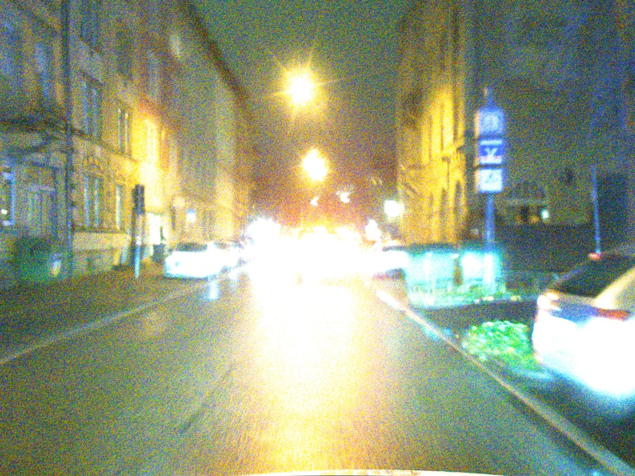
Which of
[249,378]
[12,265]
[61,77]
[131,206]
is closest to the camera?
[249,378]

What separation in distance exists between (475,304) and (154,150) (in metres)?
24.7

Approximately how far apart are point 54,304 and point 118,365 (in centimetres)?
787

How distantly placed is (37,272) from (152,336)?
998 centimetres

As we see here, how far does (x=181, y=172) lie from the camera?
41.7 m

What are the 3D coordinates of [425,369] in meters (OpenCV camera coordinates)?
(1.29, 1.49, 7.61)

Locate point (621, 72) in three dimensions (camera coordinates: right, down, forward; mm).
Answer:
(3778, -1958, 7843)

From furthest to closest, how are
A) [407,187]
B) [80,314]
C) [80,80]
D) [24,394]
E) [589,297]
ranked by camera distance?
[407,187] > [80,80] > [80,314] > [24,394] > [589,297]

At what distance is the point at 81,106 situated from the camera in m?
24.0

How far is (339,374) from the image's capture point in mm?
7513

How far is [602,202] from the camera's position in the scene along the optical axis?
2558 centimetres

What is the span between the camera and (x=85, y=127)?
24.3 metres

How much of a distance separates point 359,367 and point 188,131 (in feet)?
124

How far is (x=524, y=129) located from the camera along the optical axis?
1012 inches

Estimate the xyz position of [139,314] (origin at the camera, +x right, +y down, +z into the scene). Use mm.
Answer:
(-3706, 1532, 13528)

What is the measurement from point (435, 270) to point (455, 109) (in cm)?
1228

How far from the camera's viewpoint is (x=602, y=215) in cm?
2542

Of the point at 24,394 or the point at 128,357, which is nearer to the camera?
the point at 24,394

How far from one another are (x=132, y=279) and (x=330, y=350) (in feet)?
53.4

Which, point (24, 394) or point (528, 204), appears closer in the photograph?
point (24, 394)

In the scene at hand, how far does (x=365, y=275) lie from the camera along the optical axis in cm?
2674

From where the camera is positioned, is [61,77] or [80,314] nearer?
[80,314]

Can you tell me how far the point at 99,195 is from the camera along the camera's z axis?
2643 cm
